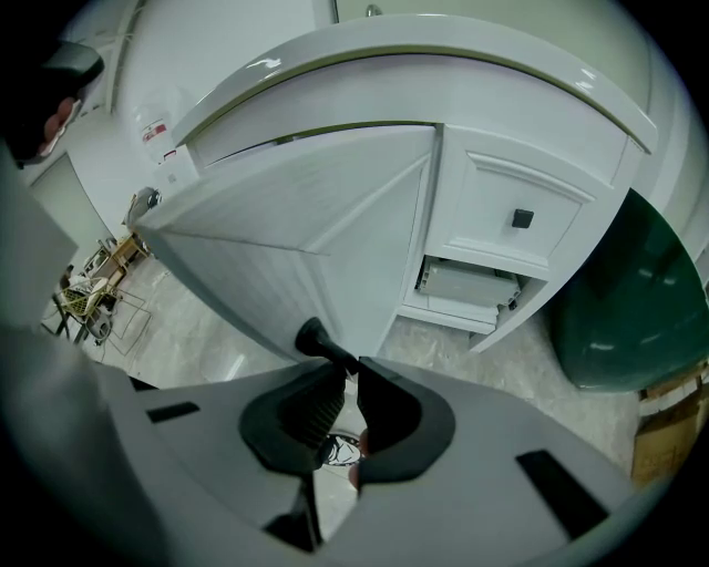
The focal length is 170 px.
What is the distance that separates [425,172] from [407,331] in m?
0.59

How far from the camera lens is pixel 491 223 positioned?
214 mm

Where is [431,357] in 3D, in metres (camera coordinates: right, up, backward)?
(0.293, -0.305, -0.574)

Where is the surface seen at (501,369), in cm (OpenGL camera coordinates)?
(58.0, -36.3, -48.7)

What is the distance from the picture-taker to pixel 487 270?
333 mm

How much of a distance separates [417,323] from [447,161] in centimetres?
61.2

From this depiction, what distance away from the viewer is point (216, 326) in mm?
756

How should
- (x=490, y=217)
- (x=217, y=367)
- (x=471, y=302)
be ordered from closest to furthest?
(x=490, y=217)
(x=471, y=302)
(x=217, y=367)

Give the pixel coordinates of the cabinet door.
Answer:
(321,222)

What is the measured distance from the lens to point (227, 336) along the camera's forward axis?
0.72 meters

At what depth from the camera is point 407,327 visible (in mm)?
660

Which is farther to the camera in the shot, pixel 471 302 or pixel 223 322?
pixel 223 322

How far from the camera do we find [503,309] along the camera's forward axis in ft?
1.28

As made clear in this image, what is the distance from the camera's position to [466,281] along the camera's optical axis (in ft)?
1.19

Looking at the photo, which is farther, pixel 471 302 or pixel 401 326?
pixel 401 326

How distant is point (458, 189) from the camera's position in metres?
0.20

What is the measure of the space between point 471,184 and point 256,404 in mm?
301

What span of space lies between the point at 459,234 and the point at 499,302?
0.28 metres
